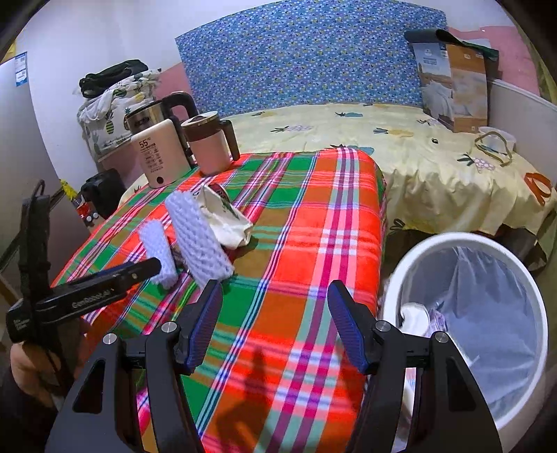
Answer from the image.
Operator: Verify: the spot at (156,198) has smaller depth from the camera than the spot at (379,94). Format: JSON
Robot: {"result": true}
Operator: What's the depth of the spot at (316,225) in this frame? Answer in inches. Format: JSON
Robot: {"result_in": 10.4}
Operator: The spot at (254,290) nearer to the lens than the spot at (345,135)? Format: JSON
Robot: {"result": true}
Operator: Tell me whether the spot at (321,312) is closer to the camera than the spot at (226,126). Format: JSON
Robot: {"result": true}
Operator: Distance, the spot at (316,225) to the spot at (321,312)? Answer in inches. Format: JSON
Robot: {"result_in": 4.6}
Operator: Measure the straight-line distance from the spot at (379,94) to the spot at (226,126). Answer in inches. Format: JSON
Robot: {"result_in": 48.5}
